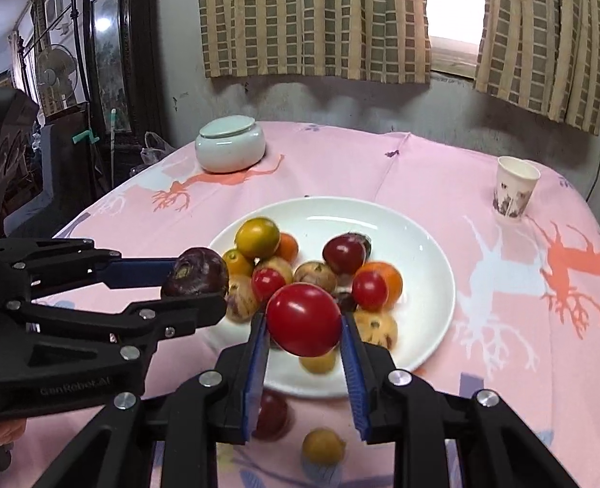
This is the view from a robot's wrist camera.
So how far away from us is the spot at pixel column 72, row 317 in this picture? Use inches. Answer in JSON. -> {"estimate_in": 3.3}
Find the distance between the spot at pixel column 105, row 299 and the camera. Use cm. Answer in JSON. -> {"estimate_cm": 30.2}
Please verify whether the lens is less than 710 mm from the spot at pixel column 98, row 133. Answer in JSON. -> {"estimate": false}
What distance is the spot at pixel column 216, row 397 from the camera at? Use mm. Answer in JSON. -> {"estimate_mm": 71}
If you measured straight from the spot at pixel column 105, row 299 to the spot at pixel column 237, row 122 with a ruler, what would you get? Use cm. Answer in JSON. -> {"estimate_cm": 38.5}
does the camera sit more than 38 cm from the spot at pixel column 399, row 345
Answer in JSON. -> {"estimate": false}
